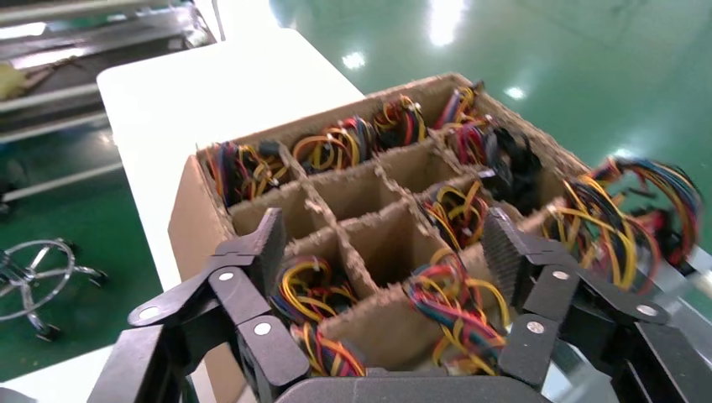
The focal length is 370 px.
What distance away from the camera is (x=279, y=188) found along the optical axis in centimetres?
42.2

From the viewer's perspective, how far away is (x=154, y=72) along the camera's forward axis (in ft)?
3.28

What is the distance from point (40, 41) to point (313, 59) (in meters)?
1.45

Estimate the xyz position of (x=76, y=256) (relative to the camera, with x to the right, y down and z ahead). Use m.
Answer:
(-1.120, 0.202, 1.441)

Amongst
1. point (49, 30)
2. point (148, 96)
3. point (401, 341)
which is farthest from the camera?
point (49, 30)

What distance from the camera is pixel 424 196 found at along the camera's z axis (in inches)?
15.95

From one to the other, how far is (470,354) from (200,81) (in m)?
0.99

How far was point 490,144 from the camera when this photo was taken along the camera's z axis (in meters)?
0.43

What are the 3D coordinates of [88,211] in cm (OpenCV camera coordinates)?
(-117.4, 2.4, 157.7)

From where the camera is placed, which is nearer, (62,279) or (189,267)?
(189,267)

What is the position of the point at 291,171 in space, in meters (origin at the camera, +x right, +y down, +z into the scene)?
(-0.079, -0.040, 0.433)

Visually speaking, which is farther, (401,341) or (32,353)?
(32,353)

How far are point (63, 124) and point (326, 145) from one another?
54.60 inches

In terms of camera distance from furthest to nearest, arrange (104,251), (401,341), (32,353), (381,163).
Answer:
(104,251) → (32,353) → (381,163) → (401,341)

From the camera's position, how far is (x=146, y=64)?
40.31 inches

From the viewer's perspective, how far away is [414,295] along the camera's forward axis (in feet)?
0.89

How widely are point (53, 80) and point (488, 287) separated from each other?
183.9 cm

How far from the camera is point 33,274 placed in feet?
4.11

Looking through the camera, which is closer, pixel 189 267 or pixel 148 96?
pixel 189 267

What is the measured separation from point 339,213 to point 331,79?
64.5cm

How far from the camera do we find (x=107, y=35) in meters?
1.69

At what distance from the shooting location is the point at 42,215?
1.56m

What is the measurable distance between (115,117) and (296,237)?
72.0 cm
